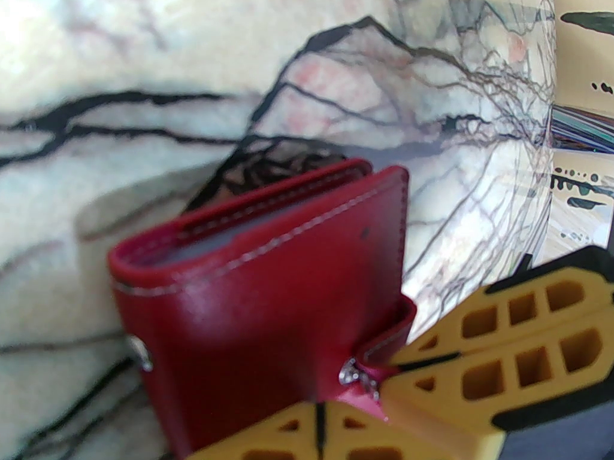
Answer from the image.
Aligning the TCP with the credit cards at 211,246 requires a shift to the left.
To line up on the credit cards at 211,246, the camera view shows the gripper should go up.
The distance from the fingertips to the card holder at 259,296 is 41 millimetres.
